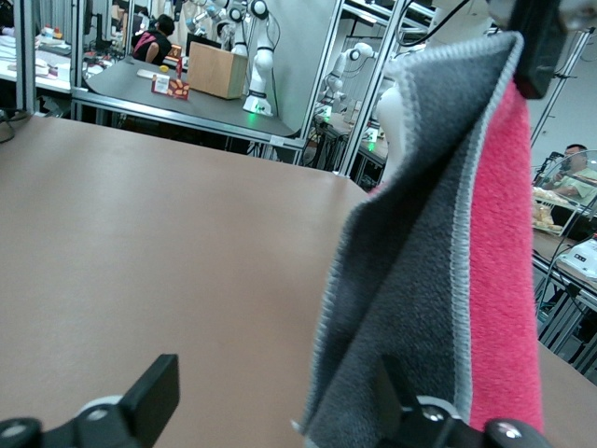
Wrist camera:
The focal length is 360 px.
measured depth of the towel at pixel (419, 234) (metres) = 0.133
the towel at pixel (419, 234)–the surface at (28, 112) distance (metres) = 1.424
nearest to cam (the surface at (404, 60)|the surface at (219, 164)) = surface at (404, 60)
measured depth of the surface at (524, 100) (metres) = 0.139
